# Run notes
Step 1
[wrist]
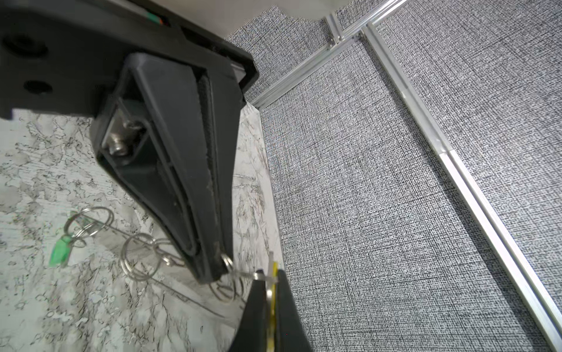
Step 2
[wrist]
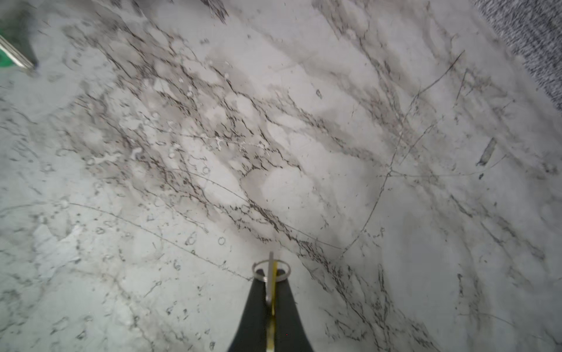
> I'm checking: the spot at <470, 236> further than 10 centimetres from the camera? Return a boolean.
true
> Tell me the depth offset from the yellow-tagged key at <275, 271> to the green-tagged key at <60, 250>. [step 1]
14.5 centimetres
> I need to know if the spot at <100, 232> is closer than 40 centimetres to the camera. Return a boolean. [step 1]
true
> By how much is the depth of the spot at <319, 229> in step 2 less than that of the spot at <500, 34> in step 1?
29.1 centimetres
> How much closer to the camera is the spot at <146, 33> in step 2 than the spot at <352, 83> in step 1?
49.1 centimetres
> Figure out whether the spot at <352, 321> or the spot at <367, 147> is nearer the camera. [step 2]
the spot at <352, 321>
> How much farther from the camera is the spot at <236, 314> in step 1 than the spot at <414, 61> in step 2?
16.7 centimetres
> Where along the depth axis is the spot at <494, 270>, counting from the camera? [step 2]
19.5 centimetres
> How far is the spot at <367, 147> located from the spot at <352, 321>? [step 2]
14.3 centimetres
